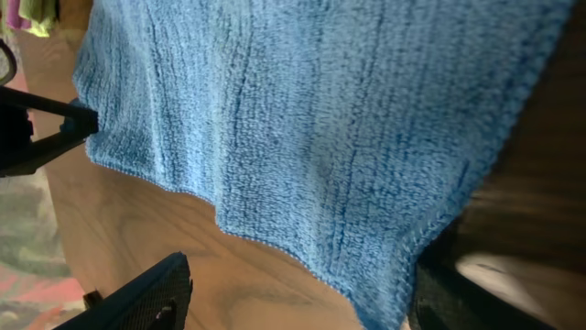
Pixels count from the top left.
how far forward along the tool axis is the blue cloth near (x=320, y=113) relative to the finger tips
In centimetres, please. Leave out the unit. 3.0
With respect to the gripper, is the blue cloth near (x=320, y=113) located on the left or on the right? right
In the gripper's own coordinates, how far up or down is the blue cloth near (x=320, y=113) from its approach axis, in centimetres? 4.4 up
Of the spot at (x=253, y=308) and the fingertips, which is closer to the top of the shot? the fingertips
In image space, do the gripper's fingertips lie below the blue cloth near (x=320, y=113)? yes
